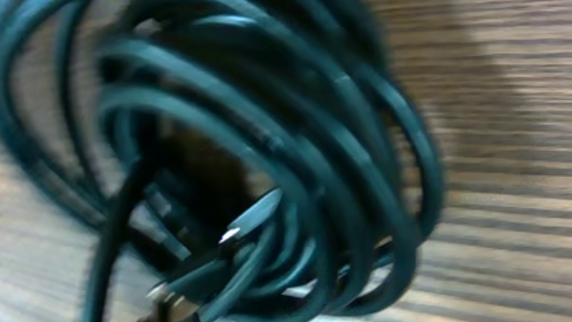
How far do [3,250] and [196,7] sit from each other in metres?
0.206

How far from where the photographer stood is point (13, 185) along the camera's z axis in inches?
7.98

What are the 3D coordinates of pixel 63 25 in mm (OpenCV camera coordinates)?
(-68, -41, 136)

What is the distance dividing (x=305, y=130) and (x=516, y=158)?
0.058 meters

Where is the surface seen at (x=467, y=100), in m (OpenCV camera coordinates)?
(0.043, -0.014, 0.108)

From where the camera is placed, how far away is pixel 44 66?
0.538 ft

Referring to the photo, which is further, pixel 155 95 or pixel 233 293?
pixel 233 293

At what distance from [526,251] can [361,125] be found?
0.064 metres

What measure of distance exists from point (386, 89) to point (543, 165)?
0.047 m

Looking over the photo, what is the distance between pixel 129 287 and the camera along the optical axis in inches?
7.62

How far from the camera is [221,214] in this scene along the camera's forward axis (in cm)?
14.6

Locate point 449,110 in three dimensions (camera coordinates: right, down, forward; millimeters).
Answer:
(40, -12, 111)

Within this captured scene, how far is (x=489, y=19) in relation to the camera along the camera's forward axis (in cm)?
10.0

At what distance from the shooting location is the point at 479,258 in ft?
0.396

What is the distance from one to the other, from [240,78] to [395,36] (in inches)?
1.87

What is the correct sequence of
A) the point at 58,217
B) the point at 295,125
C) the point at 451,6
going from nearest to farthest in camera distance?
1. the point at 295,125
2. the point at 451,6
3. the point at 58,217

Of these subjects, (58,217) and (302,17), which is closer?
(302,17)

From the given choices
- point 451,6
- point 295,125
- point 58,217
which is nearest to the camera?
point 295,125

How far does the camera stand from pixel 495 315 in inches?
4.91

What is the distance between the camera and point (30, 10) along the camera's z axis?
0.086m

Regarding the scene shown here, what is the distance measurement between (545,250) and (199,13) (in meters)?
0.101

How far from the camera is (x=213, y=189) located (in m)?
0.149
